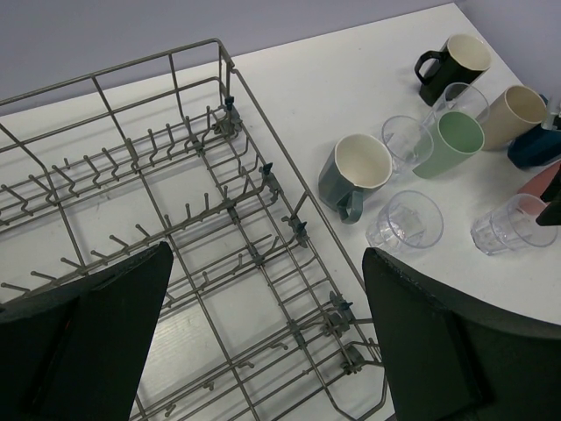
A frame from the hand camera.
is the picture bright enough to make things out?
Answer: yes, the light is fairly even and most things are easy to see.
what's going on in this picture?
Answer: an empty wire rack sits on a white surface next to a group of mugs and clear cups, with dark gripper parts at the edges of the view.
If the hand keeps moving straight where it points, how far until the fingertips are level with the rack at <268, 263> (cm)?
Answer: Still 17.4 centimetres.
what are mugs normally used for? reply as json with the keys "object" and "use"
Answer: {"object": "mug", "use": "holding drinks, usually hot ones"}
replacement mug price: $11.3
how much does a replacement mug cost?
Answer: $11.3
